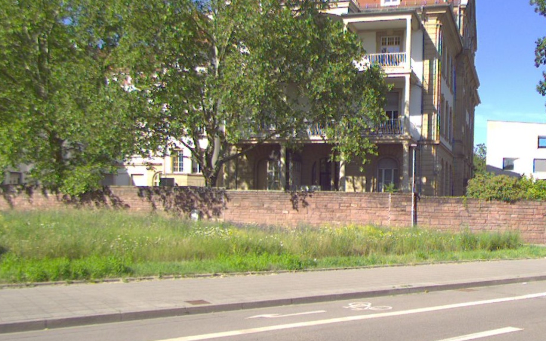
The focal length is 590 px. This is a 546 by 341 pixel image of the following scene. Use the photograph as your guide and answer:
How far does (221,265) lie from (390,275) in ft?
12.8

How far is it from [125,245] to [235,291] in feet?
14.0

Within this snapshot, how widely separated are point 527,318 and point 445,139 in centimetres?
3890

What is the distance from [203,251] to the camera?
1493cm

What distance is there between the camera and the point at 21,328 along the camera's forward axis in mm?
8202

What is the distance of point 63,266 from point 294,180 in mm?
32324

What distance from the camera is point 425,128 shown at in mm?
41492

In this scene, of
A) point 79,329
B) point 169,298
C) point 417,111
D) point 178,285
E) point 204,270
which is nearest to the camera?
point 79,329

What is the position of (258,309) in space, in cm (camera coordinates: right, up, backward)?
(-23, -219, -968)

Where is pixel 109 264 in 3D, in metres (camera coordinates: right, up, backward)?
(-3.18, -1.80, -12.16)

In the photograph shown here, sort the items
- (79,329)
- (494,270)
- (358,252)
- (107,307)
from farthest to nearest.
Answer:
1. (358,252)
2. (494,270)
3. (107,307)
4. (79,329)

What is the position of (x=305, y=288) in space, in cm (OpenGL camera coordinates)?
(64, -220, -1138)

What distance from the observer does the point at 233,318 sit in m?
8.91

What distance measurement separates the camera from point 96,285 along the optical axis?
1113cm

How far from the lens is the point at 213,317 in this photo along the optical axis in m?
8.99

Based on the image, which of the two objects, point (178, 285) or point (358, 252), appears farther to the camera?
point (358, 252)

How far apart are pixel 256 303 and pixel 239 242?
5427 millimetres

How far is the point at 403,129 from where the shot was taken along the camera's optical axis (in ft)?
138

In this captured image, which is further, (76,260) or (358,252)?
(358,252)

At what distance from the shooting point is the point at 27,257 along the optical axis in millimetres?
12037

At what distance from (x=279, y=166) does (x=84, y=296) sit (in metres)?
33.4

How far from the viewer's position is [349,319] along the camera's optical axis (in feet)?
28.7
